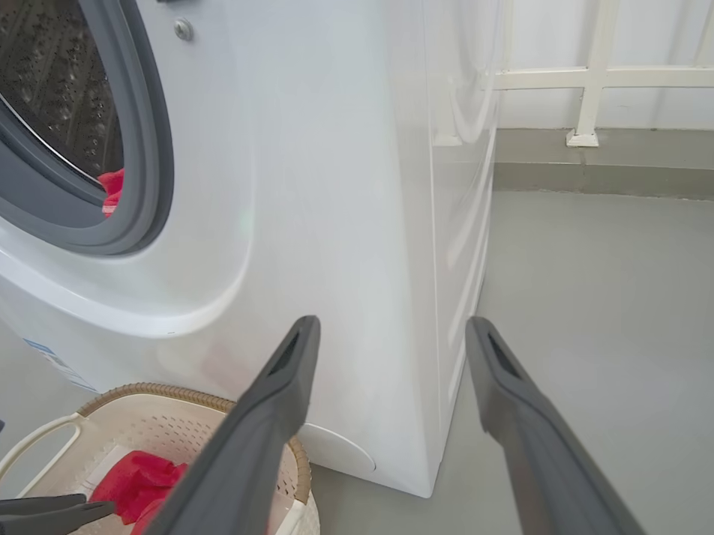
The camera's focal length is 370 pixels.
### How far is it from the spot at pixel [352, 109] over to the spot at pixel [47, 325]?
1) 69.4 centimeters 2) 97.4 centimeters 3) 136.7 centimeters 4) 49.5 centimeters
4

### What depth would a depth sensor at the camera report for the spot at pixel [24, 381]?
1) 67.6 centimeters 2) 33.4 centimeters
1

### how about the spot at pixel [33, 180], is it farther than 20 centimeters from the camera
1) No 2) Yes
2

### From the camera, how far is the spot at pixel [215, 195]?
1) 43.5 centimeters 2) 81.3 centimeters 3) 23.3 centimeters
3

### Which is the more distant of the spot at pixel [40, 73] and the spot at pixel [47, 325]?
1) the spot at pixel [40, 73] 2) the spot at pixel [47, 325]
1

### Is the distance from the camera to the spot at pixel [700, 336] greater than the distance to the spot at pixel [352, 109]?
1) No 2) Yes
2

